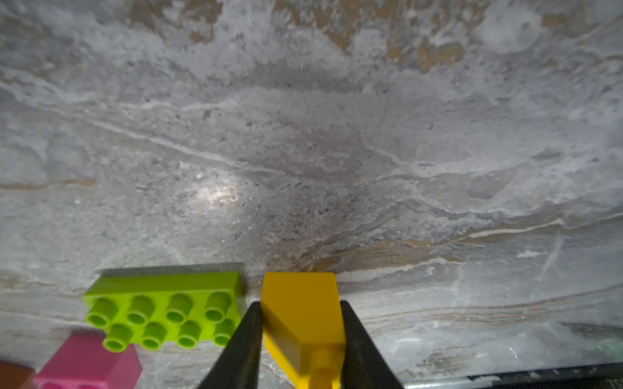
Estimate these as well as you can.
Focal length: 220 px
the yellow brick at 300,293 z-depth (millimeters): 88
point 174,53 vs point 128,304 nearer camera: point 174,53
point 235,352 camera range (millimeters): 67
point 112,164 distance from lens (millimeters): 76
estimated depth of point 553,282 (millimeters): 104
